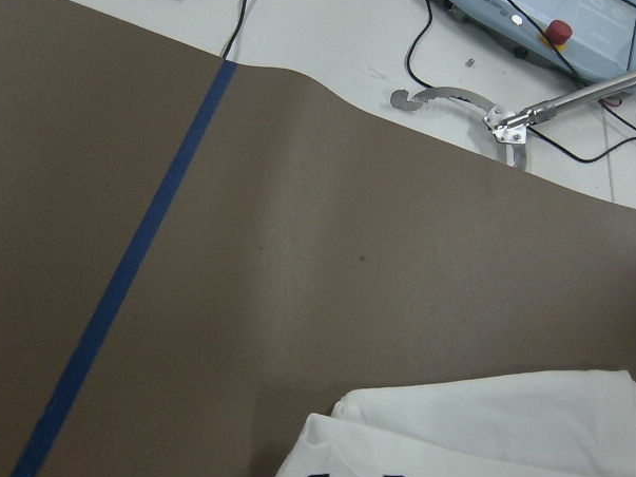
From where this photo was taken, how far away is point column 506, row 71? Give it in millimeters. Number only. 600
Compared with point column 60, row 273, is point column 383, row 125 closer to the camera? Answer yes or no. no
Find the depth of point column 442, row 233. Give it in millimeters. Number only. 319
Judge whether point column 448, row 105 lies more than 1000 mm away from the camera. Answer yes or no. no
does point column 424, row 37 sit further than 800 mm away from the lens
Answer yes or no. no
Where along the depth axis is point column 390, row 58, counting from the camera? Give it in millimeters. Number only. 558
